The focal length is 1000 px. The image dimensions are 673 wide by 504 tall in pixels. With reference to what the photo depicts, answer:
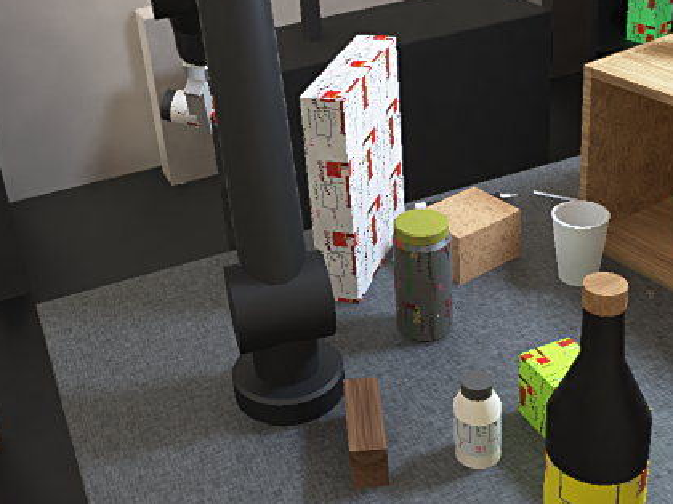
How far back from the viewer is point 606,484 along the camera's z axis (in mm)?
755

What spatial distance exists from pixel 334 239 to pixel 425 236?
0.150 m

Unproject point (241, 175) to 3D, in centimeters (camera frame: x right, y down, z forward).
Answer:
(-9.3, -7.5, 96.9)

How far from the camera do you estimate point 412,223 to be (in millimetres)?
1109

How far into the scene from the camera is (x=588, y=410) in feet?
2.417

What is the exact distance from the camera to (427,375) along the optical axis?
111.4 centimetres

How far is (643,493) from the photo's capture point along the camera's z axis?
2.560 ft

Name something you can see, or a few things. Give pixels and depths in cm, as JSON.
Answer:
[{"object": "jar", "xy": [423, 274], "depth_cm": 110.9}, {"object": "bottle", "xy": [478, 421], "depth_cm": 95.8}]

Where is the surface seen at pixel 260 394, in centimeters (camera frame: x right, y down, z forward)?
(-7.9, 14.7, 105.1)

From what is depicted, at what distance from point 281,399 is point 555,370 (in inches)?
10.86

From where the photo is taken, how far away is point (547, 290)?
1235 millimetres

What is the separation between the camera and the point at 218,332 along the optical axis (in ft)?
3.969

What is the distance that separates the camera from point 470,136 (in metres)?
2.655
